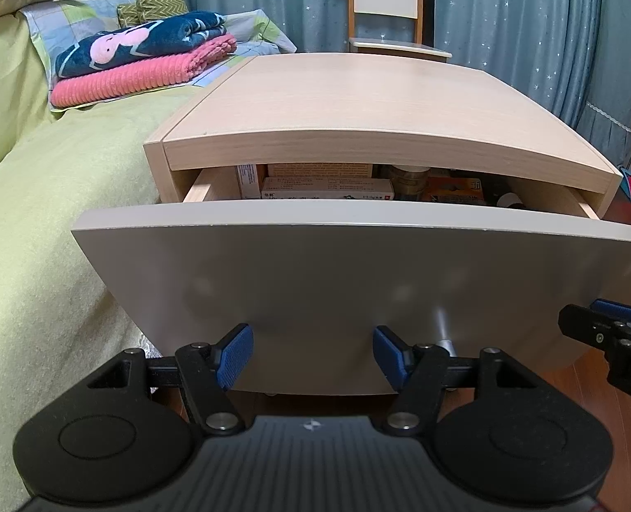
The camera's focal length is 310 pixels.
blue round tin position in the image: No blue round tin visible
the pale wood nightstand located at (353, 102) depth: 203 mm
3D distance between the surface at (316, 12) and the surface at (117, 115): 964 mm
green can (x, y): Not found
